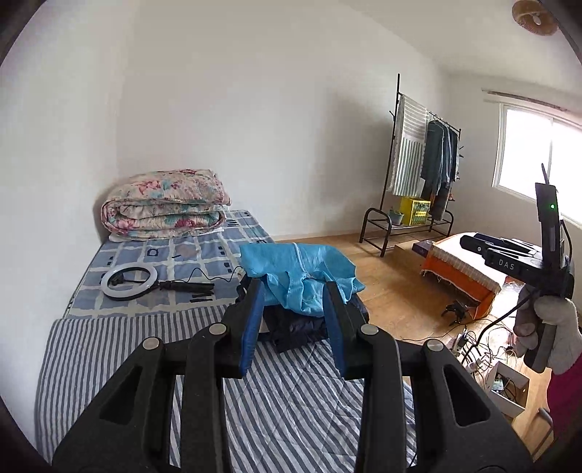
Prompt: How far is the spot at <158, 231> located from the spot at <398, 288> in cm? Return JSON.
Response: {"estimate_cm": 168.0}

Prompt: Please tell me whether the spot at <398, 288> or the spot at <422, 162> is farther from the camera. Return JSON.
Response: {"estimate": "spot at <422, 162>"}

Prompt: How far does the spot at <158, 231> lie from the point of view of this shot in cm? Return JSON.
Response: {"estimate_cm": 110.7}

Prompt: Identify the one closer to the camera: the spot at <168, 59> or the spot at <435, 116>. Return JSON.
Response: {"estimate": "spot at <168, 59>"}

